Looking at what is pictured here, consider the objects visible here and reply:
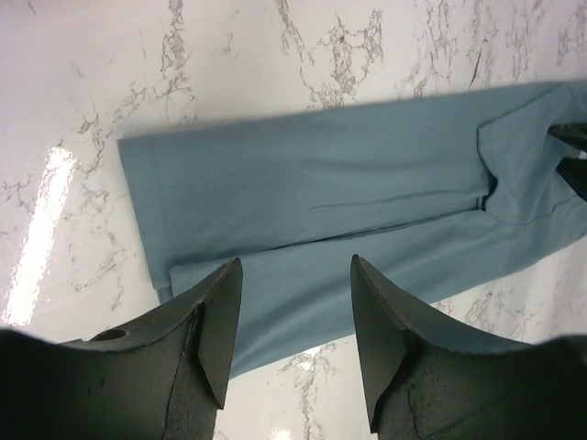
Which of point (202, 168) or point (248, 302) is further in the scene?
point (248, 302)

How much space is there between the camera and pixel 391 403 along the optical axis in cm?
8.5

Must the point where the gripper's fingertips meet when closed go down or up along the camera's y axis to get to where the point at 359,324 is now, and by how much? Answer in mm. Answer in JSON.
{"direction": "down", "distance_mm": 18}

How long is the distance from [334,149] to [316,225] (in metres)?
0.079

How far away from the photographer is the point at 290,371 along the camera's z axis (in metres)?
0.389

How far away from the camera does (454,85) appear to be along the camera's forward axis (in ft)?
1.390

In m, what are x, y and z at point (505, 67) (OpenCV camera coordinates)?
(0.266, -0.198, 0.457)

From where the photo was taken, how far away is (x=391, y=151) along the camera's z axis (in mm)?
397

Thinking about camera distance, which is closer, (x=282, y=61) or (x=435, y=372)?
(x=435, y=372)

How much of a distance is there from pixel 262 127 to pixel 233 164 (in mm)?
44

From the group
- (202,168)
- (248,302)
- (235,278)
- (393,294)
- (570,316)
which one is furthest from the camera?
(570,316)

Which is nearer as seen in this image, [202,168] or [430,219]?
[202,168]

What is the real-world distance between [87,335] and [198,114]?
208 mm

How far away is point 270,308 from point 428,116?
0.913 ft

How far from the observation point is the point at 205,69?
0.302 meters

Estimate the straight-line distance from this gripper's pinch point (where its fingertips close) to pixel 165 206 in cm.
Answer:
19.5

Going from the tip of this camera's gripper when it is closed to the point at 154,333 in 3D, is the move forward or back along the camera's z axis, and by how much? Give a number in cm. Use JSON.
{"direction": "back", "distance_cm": 7.5}

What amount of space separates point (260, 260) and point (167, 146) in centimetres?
13.2

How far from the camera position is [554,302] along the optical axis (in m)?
0.595

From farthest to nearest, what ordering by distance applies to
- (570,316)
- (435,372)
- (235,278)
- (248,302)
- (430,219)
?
1. (570,316)
2. (430,219)
3. (248,302)
4. (235,278)
5. (435,372)

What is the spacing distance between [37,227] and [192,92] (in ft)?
0.525

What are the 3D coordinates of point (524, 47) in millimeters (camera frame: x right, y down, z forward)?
(295, -229, 465)

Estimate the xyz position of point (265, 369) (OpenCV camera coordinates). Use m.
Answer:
(-0.035, 0.155, 0.375)

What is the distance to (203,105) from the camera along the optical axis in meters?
0.306

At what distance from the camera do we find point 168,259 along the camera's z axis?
31.3 centimetres

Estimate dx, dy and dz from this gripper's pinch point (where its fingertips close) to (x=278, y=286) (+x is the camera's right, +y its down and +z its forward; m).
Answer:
(-0.019, 0.046, 0.211)

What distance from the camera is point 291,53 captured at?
0.332 meters
